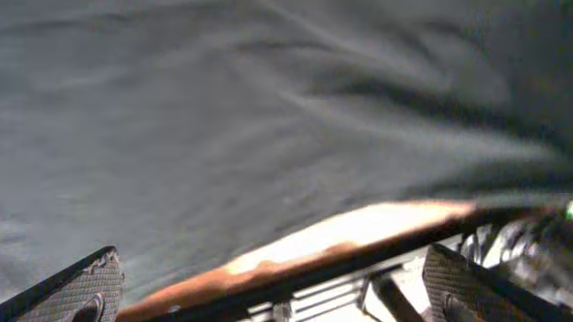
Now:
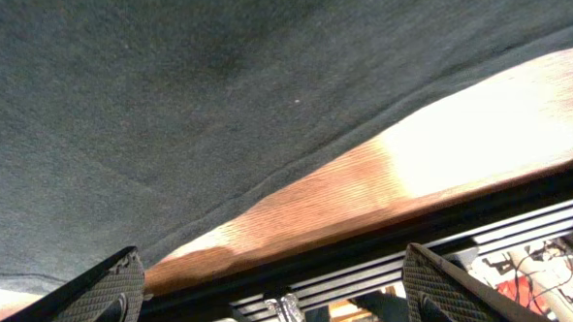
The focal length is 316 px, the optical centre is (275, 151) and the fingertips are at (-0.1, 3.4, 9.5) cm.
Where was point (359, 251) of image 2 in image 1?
[337, 272]
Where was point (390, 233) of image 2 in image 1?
[356, 260]
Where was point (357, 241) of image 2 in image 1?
[336, 265]
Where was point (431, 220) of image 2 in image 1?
[378, 252]
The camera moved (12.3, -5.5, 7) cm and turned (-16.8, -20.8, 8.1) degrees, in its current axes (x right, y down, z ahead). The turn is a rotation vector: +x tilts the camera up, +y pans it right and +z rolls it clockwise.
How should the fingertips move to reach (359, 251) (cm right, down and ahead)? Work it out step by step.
Match in image 1: (337, 272)
Lens distortion: small
Without the rotation = (337, 272) rotated by (16.8, 20.8, -8.1) degrees = (475, 165)
Disparity in x = 475 - 359 = 116 px
Pixels from centre = 475 - 275 = 200 px
Depth = (focal length * move right - pixels from centre * move ahead) / disparity = (316 * 12.3 - 200 * 7) / 116 = (3886.8 - 1400) / 116 = 2486.8 / 116 = 21.4 cm
Right of the camera = (x - centre x) * depth / focal length = (359 - 275) * 21.4 / 316 = 5.7 cm
Down from the camera = (y - centre y) * depth / focal length = (251 - 151) * 21.4 / 316 = 6.8 cm
Offset = (right, down, depth) - fingertips = (5.7, 6.8, 21.4) - (-0.1, 3.4, 9.5) = (5.8, 3.4, 11.9) cm
Would the fingertips close on that exact spot? no
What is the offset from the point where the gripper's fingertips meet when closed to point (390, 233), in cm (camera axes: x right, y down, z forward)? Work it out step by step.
Match in image 1: (356, 260)
Lens distortion: small
Without the rotation = (356, 260) rotated by (16.8, 20.8, -8.1) degrees = (500, 151)
Disparity in x = 500 - 390 = 110 px
Pixels from centre = 500 - 275 = 225 px
Depth = (focal length * move right - pixels from centre * move ahead) / disparity = (316 * 12.3 - 225 * 7) / 110 = (3886.8 - 1575) / 110 = 2311.8 / 110 = 21.0 cm
Right of the camera = (x - centre x) * depth / focal length = (390 - 275) * 21.0 / 316 = 7.6 cm
Down from the camera = (y - centre y) * depth / focal length = (233 - 151) * 21.0 / 316 = 5.4 cm
Offset = (right, down, depth) - fingertips = (7.6, 5.4, 21.0) - (-0.1, 3.4, 9.5) = (7.7, 2.0, 11.5) cm
Would the fingertips close on that exact spot? no
